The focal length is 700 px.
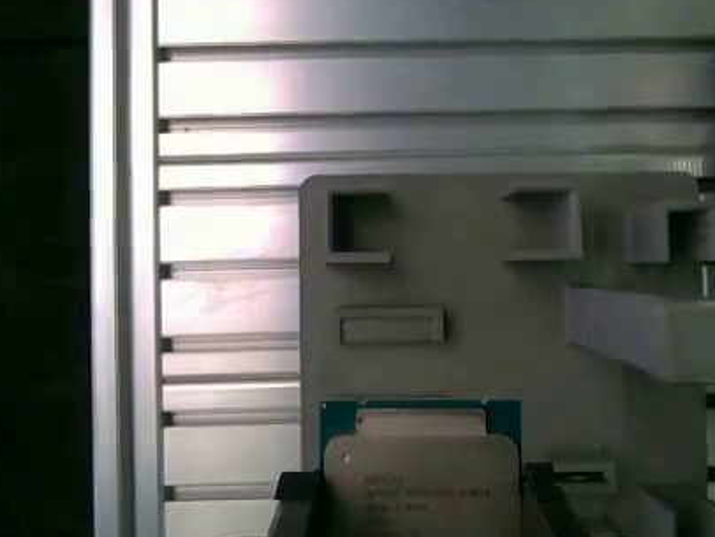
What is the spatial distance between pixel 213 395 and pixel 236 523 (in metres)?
0.070

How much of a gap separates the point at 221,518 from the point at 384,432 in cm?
26.1

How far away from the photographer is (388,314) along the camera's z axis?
0.366 meters

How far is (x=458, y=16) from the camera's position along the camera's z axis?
0.380 meters

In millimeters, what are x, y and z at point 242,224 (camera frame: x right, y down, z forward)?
(-63, -24, 384)

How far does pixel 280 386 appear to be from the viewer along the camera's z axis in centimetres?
38.4

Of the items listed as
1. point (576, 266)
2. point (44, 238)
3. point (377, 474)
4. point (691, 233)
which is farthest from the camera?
point (44, 238)

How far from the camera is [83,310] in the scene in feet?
4.015

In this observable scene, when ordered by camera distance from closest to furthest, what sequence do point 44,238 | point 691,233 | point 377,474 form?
1. point 377,474
2. point 691,233
3. point 44,238

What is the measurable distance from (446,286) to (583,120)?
0.121m

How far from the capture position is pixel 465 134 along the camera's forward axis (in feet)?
1.253

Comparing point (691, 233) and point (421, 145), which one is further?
point (421, 145)

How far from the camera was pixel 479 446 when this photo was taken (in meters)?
0.153

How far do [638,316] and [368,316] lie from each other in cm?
14.5

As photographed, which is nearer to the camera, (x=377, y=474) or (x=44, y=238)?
(x=377, y=474)

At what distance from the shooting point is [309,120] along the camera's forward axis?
38.3 cm

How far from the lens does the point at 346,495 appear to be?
0.154 m

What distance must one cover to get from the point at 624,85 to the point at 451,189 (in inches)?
4.52

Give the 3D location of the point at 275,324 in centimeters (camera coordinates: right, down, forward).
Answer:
(-4.4, 3.0, 38.4)

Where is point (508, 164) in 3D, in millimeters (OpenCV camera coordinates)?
(83, -58, 382)

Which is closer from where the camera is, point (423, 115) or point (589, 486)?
point (589, 486)

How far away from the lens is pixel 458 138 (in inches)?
15.04

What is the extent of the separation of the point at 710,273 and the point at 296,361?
0.765 ft
